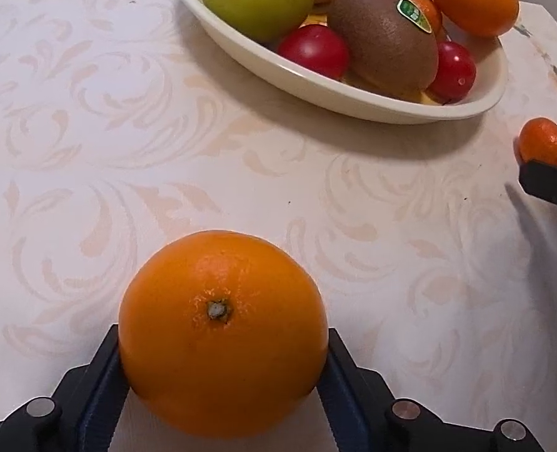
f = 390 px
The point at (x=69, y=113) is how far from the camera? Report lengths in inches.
roughly 5.8 inches

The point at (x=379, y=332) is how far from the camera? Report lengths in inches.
roughly 5.6 inches

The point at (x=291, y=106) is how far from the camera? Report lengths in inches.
roughly 6.8 inches

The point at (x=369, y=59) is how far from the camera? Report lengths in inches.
roughly 6.3 inches

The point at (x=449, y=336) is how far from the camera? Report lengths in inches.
roughly 5.8 inches

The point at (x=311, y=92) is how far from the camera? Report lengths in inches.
roughly 5.9 inches

